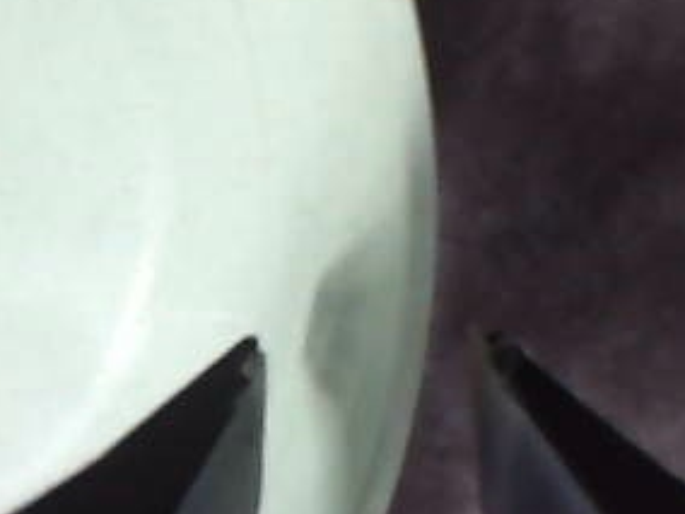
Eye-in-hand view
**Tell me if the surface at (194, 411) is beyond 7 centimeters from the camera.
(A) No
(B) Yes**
(B)

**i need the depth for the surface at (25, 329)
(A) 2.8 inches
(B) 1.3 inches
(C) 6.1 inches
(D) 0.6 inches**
(C)

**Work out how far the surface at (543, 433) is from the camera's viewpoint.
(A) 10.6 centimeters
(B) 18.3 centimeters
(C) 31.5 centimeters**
(A)

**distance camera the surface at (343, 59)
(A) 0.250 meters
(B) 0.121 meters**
(B)

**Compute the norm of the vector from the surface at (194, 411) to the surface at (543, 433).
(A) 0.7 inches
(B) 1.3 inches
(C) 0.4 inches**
(B)

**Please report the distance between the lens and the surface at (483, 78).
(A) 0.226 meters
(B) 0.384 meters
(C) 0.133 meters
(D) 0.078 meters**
(C)

